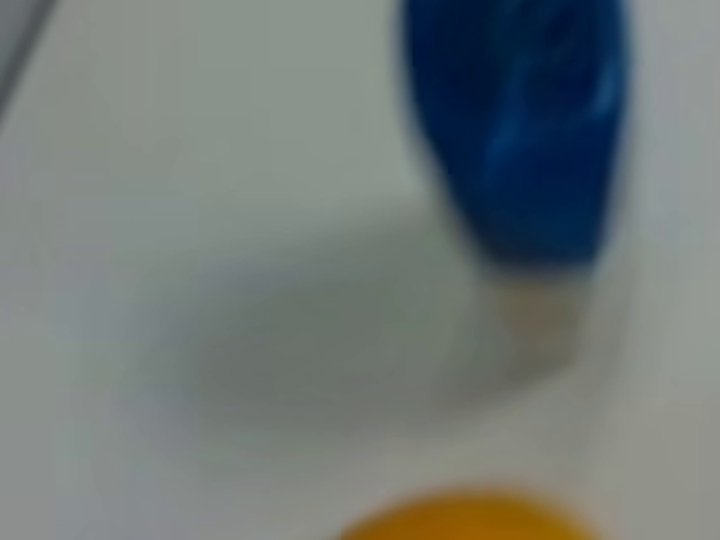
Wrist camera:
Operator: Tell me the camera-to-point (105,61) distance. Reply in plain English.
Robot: That's 35.8cm.
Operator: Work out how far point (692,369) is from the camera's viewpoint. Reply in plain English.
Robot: Roughly 29.0cm from the viewpoint.
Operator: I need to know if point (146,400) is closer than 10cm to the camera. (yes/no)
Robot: No.
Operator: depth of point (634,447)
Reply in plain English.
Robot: Looks like 28.7cm.
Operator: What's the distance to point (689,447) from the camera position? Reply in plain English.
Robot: 28.4cm from the camera.
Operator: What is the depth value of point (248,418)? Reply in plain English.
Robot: Somewhere near 31.6cm.
